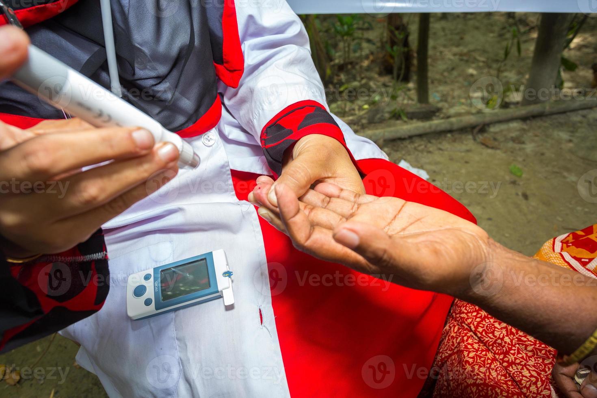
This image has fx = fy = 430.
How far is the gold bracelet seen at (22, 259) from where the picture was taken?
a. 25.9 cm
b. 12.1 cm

a

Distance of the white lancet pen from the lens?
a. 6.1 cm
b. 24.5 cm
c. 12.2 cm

b

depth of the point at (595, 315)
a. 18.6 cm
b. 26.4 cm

b

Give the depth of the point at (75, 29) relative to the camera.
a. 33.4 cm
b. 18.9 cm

a

